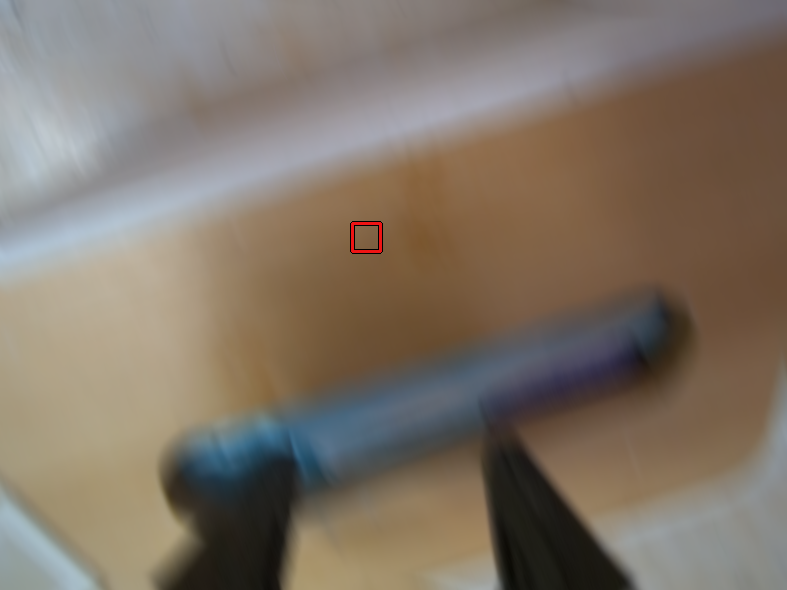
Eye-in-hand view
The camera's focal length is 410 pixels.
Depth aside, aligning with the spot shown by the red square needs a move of 0 centimetres to the left and 6 centimetres up.
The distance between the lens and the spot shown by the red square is 7 centimetres.
